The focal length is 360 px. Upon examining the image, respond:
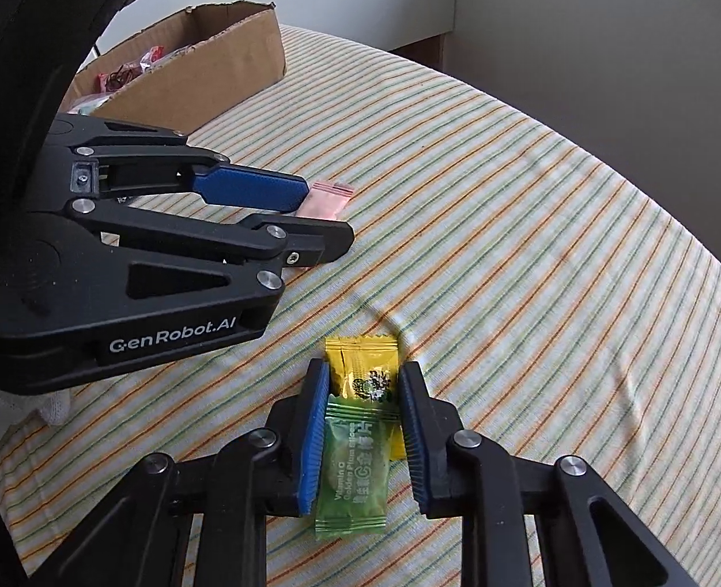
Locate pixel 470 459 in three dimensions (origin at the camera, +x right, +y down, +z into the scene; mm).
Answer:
(25, 38, 73)

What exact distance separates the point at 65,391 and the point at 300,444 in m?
0.142

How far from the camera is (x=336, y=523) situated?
9.7cm

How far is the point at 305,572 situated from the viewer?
0.307 ft

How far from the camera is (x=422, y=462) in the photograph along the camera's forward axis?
0.251ft

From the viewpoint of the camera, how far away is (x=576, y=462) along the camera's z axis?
67 millimetres

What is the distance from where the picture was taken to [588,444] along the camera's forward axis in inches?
4.24

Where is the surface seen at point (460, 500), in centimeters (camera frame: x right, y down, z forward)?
(2.2, 4.5, 6.6)

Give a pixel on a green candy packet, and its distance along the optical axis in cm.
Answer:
(353,474), 10.5 cm

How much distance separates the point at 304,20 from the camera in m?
0.389

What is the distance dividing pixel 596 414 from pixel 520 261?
0.075m

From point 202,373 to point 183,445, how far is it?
3.1 cm

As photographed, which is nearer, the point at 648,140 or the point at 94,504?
the point at 94,504

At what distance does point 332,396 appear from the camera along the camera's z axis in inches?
4.46

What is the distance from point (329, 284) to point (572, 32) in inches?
23.49

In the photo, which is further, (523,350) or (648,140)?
(648,140)

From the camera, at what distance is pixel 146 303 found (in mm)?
67
